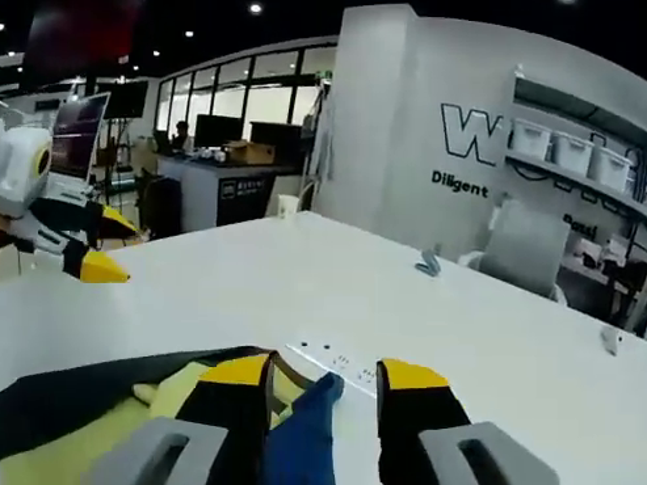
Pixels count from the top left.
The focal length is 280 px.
Query: Camera-to-spot at pixel 457,89 range? Give it in metres. Roughly is fine.
Result: 2.0 m
Query: Camera-to-crumpled yellow-and-blue cloth garment @ 294,469 range? Give it in metres. Roughly is fine.
Result: 0.2 m
Query: Camera-to-spot at pixel 194,195 range? Give it in metres. Roughly is fine.
Result: 2.2 m
Query: Camera-to-spot at pixel 297,174 range? Give it in metres. Roughly is fine.
Result: 2.5 m
Query: Camera-to-spot at pixel 475,310 range? Give it in metres. Roughly is fine.
Result: 0.6 m
Query: Camera-to-white table @ 406,312 range? Give it in metres. Roughly is fine.
Result: 0.5 m
Query: Estimate how far from the lens the spot at pixel 480,227 is. Give it in metres. Roughly is fine.
Result: 2.2 m
Query: Depth estimate for the spot at pixel 470,248, please. Give it in metres. Roughly is fine.
Result: 2.3 m
